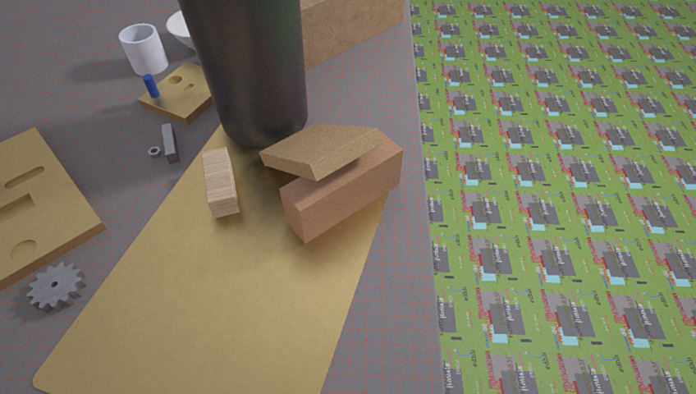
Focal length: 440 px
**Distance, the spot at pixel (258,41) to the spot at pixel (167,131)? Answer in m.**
0.18

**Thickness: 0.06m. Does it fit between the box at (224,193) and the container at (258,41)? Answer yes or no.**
No

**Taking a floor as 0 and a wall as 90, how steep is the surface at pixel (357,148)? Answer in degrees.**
57

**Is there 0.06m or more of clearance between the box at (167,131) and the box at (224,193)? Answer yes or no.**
No

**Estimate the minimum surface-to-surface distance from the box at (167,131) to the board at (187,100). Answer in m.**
0.02

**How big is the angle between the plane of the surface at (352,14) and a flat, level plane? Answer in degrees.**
90

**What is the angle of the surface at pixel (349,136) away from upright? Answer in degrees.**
57

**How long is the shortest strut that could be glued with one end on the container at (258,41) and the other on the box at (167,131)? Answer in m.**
0.06

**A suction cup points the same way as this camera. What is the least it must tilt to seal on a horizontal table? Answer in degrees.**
39

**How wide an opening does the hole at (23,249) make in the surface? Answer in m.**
0.02

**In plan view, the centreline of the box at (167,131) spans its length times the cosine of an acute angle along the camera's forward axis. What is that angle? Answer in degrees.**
19

